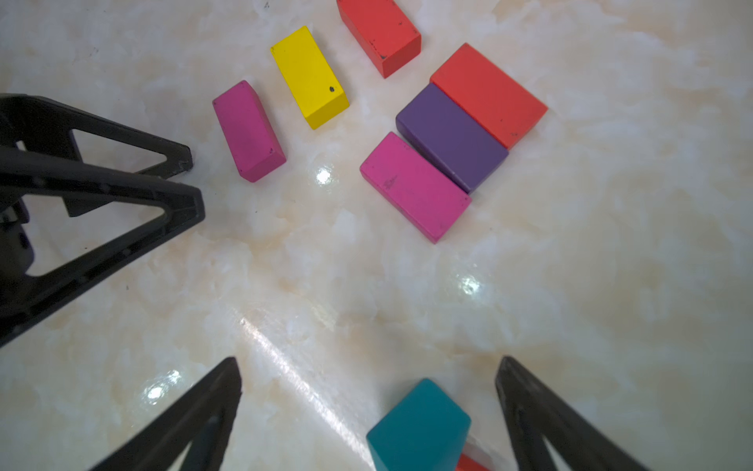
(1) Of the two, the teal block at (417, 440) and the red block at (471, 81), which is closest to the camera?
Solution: For the teal block at (417, 440) versus the red block at (471, 81), closer to the camera is the teal block.
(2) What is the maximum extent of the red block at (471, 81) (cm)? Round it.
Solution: Lengthwise, the red block at (471, 81) comes in at around 6 centimeters.
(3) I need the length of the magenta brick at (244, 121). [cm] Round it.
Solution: In the real world, the longest dimension of the magenta brick at (244, 121) is about 6 centimeters.
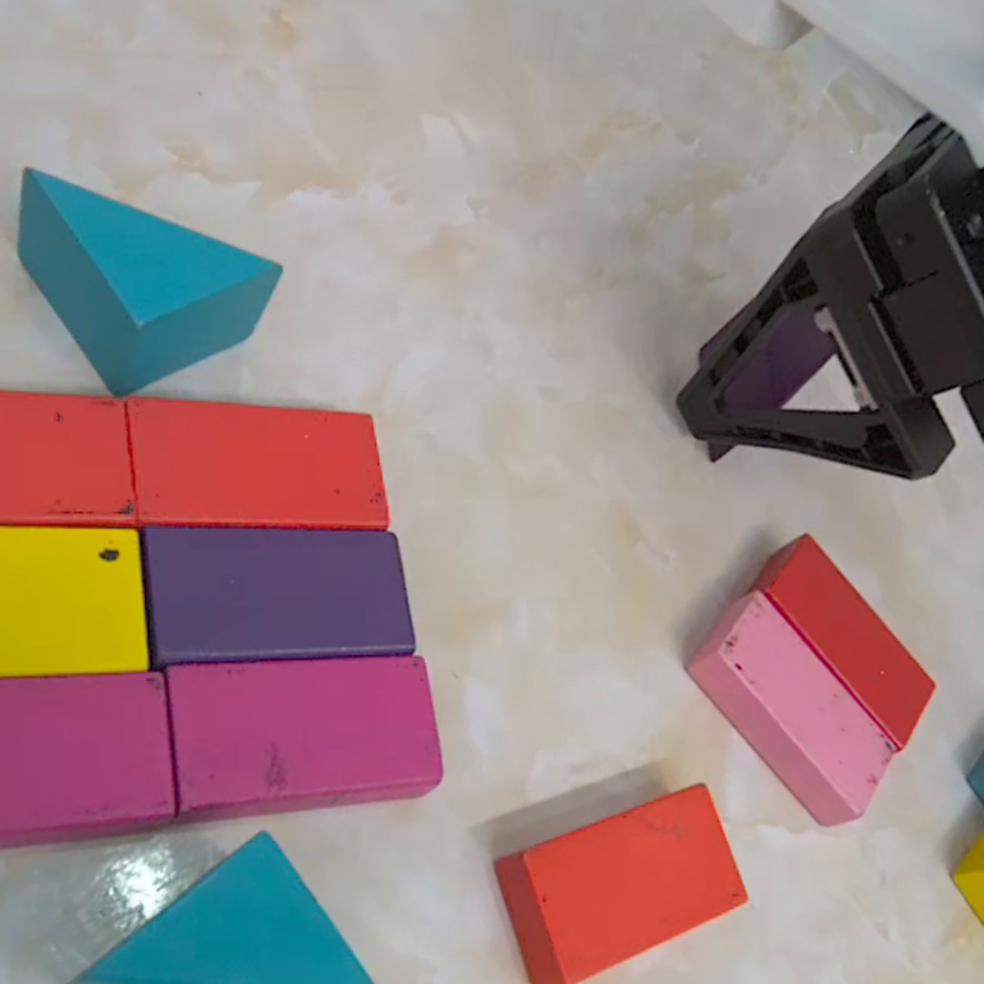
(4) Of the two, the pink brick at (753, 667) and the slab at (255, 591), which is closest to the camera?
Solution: For the pink brick at (753, 667) versus the slab at (255, 591), closer to the camera is the slab.
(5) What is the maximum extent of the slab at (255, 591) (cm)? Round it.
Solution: Lengthwise, the slab at (255, 591) comes in at around 6 centimeters.
